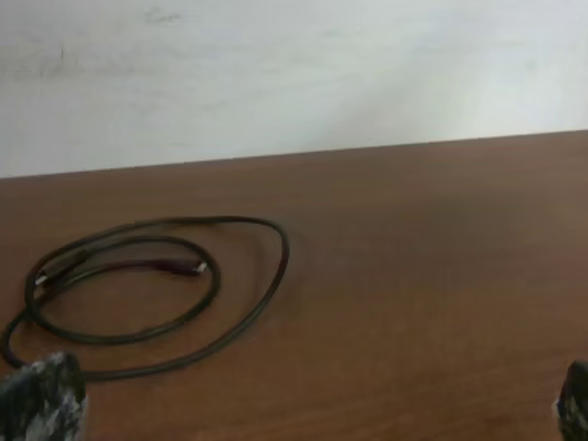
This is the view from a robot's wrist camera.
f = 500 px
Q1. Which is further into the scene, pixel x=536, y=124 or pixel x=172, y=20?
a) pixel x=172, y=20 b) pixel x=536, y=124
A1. b

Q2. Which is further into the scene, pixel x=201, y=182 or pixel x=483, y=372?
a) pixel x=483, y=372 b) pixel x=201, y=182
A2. b

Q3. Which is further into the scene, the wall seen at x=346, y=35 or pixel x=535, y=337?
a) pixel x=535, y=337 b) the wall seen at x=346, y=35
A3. b

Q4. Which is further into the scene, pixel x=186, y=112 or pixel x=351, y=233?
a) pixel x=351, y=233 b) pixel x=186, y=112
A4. b

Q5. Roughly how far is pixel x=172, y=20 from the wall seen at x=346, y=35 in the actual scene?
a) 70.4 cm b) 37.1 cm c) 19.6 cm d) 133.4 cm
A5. c

